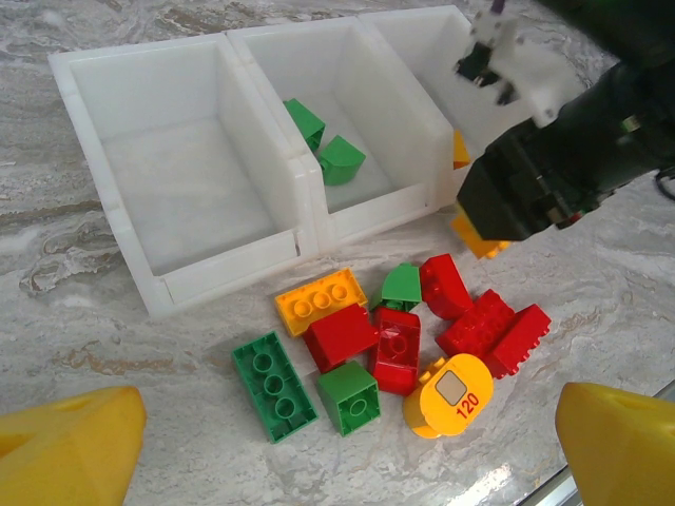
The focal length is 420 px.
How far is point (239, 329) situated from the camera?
296mm

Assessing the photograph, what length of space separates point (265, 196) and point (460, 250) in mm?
180

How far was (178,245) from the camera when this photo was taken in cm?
31.0

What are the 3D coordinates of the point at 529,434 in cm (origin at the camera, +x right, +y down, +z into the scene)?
(14.4, 13.9, 31.5)

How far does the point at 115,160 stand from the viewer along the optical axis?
32.6 centimetres

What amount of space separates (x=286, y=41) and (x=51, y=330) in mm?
274

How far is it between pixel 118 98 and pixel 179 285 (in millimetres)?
157

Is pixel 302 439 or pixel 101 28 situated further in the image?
pixel 101 28

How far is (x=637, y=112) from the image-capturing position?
19.8cm

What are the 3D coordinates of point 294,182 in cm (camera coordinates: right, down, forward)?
(-3.1, -4.7, 27.2)

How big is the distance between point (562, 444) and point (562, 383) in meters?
0.29

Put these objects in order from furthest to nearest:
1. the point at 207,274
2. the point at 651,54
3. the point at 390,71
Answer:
the point at 390,71
the point at 207,274
the point at 651,54

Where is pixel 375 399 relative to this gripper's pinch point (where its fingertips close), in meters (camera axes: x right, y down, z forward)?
(0.021, 0.063, 0.185)

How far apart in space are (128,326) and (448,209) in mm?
288

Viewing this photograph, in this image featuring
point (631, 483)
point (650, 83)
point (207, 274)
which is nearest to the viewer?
point (631, 483)

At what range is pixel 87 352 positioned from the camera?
0.868ft

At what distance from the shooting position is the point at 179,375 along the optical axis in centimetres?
27.2

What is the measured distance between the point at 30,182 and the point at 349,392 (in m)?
0.28

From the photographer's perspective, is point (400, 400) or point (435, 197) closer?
point (400, 400)

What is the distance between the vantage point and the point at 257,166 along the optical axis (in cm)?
31.9

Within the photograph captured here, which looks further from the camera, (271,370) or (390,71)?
(390,71)

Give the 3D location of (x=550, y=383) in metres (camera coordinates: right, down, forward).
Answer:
(0.171, 0.107, 0.339)

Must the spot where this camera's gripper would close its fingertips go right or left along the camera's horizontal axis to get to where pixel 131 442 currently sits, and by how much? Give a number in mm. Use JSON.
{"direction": "left", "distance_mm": 47}

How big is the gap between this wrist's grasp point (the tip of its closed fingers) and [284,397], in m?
0.18

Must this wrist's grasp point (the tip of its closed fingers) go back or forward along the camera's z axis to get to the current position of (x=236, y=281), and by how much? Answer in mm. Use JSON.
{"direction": "forward", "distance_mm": 183}

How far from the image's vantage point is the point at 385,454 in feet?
0.93

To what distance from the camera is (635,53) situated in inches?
6.69
